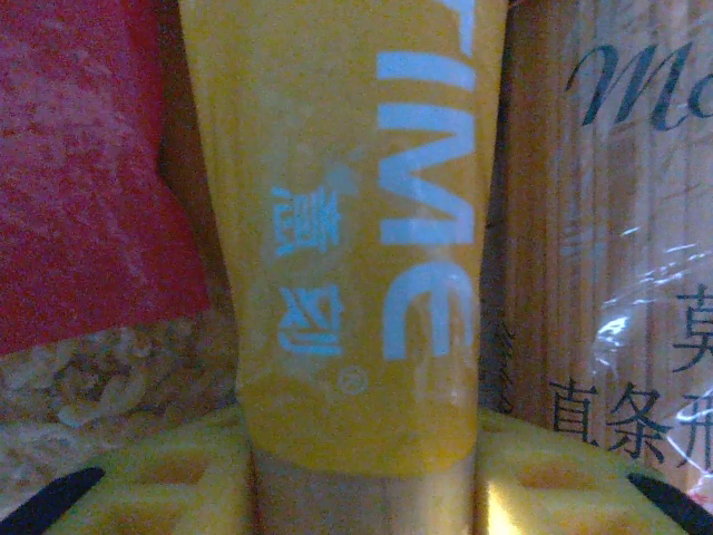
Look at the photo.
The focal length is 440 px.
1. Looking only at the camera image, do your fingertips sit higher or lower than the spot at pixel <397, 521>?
higher
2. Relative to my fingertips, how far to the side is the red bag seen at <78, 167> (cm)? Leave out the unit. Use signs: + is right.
-4.3
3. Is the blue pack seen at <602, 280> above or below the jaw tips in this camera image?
above
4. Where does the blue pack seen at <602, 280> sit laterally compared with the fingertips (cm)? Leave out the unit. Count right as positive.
+4.1
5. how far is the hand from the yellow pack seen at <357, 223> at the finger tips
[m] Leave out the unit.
0.054
